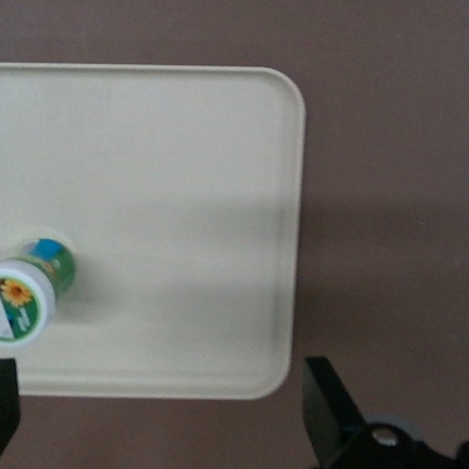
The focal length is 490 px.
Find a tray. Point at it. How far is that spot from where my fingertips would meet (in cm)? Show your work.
Where the fingertips would meet: at (162, 360), depth ≈ 15.5 cm
Tray: at (162, 169), depth ≈ 37.7 cm
Forward = object depth − fingertip depth = 37.7 − 15.5 = 22.2 cm
Right of the fingertips ≈ -1.4 cm
Down from the fingertips ≈ -7.3 cm
Distance = √(forward² + right² + down²) = √(22.2² + (-1.4)² + (-7.3)²) = 23.4 cm
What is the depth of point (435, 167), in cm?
38.0
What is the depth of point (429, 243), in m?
0.391
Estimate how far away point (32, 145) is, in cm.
37.3
